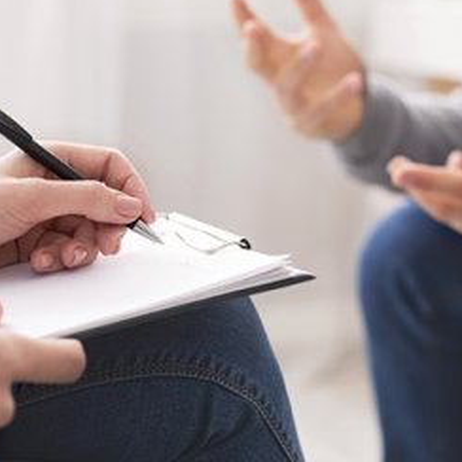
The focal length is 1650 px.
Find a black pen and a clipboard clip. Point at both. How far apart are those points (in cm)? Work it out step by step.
Black pen: pixel (35, 148), depth ≈ 96.4 cm
Clipboard clip: pixel (199, 233), depth ≈ 99.7 cm
Gap across the image ≈ 10.8 cm
Depth gap = 99.7 − 96.4 = 3.3 cm
Distance = √(gap across the image² + depth gap²) = √(10.8² + 3.3²) = 11.3 cm
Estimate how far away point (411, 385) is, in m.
1.45
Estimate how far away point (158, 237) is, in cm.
99.6
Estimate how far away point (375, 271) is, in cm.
144.4
